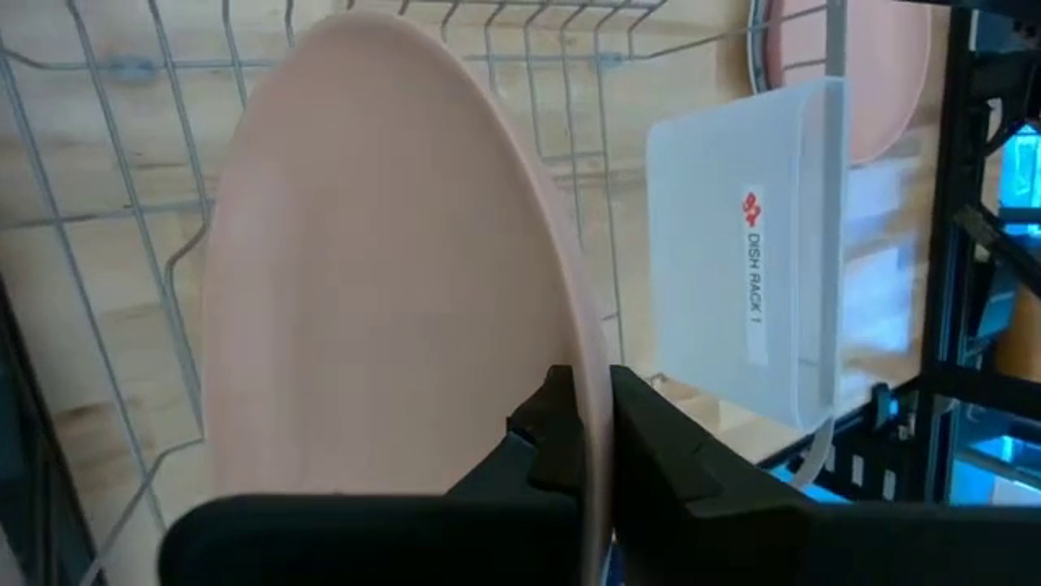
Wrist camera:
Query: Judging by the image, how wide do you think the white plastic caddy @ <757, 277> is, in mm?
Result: 132 mm
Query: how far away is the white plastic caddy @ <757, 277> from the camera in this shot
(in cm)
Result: 34 cm
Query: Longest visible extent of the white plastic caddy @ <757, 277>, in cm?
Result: 20 cm
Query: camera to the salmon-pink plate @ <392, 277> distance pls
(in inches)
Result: 6 in
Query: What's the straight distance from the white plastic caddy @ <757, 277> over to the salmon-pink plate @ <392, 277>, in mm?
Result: 261 mm
